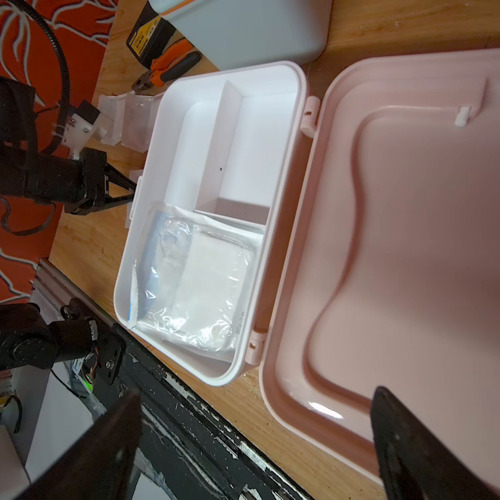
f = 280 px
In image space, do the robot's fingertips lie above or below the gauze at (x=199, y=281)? below
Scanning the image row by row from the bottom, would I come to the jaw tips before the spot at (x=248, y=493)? no
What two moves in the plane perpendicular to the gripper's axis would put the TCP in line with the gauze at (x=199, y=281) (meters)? 0.050 m left, then 0.042 m down
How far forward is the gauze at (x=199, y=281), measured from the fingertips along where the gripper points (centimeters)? 13.3 cm
